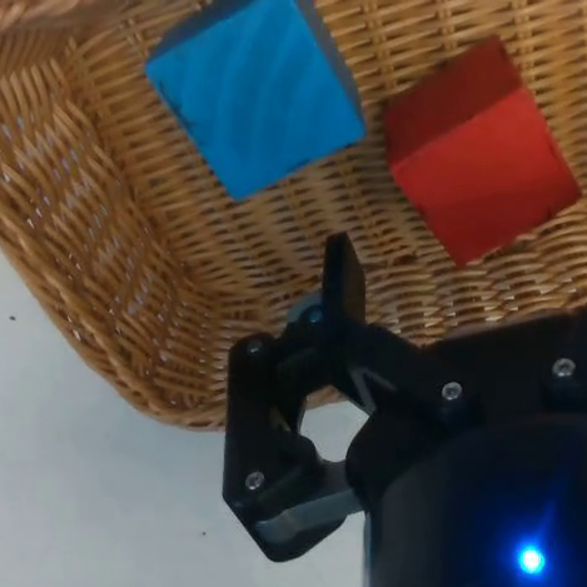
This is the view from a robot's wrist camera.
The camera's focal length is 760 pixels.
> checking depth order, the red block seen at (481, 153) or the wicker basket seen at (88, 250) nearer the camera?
red block
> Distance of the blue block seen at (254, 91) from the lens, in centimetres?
23.6
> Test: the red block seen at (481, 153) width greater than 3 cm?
yes
